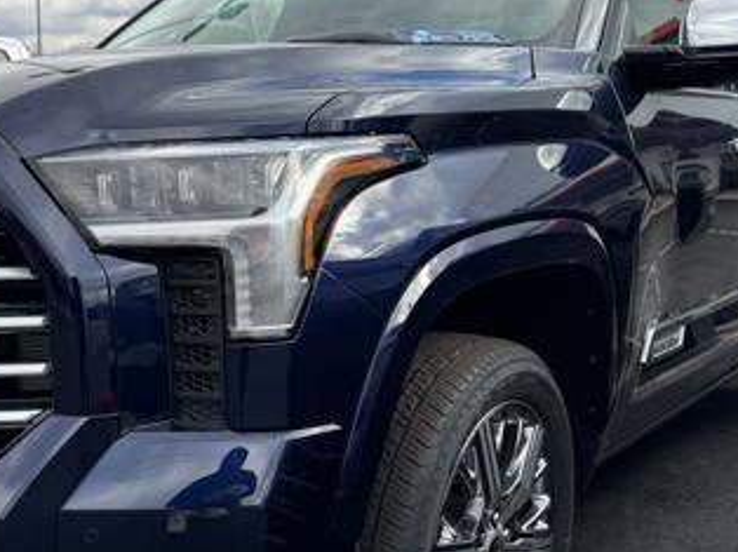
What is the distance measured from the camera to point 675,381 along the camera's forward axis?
3.39 m

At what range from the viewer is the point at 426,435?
2104 mm

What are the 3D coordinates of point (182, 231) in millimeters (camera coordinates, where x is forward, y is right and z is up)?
(1804, -291, 70)

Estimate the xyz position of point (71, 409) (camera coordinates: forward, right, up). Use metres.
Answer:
(1.75, -0.46, -0.20)

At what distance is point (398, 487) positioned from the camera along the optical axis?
6.77ft

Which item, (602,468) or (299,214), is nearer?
(299,214)

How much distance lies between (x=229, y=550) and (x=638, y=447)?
3.33 m

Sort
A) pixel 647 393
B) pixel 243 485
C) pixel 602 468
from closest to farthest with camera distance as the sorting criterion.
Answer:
pixel 243 485
pixel 647 393
pixel 602 468

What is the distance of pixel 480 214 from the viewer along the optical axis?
2186mm

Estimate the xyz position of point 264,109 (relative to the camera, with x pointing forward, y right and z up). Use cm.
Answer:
(193, -17, 27)

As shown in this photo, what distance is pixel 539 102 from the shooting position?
97.5 inches

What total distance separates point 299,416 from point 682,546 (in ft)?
7.42

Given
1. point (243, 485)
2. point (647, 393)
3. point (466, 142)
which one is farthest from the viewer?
point (647, 393)

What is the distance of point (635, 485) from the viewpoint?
4338 mm

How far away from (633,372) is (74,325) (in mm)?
1660

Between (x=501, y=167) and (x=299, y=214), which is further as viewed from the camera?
(x=501, y=167)

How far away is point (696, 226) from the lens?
330 centimetres

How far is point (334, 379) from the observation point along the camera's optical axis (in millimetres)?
1882

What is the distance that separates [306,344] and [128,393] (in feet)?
0.96

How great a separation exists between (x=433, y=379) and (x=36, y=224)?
809 mm

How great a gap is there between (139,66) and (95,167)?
0.27 m

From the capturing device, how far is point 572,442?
105 inches

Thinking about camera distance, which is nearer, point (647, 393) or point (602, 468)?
point (647, 393)
